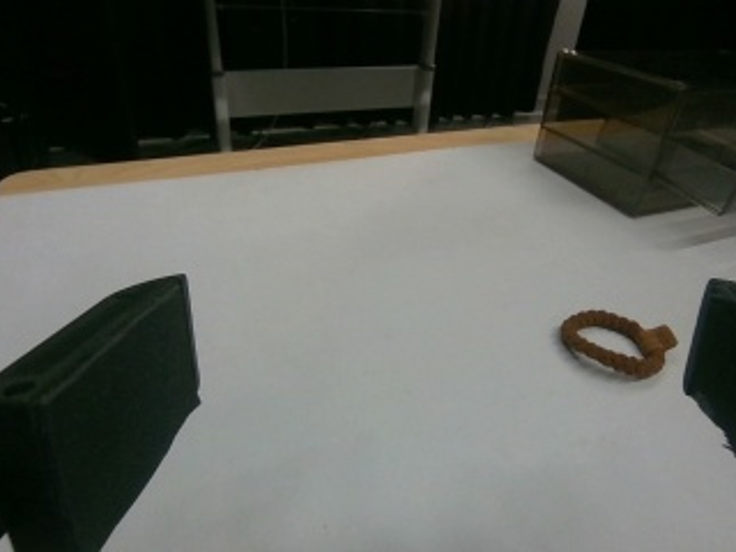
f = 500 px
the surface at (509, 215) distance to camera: 391 millimeters.
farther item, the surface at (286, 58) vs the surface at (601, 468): The surface at (286, 58).
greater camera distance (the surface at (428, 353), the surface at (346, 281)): The surface at (346, 281).
